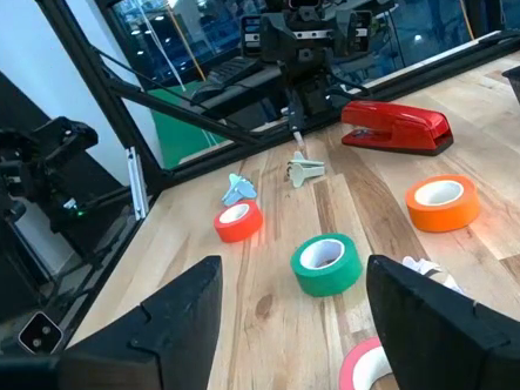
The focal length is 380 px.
how wide the red stapler located at (399, 128) is? (Unit: centimetres) about 6 cm
depth from camera for the red stapler located at (399, 128)
(Unit: centimetres) about 50 cm
What's the depth to the pink tape roll located at (365, 368)? (Unit: centimetres) about 24 cm
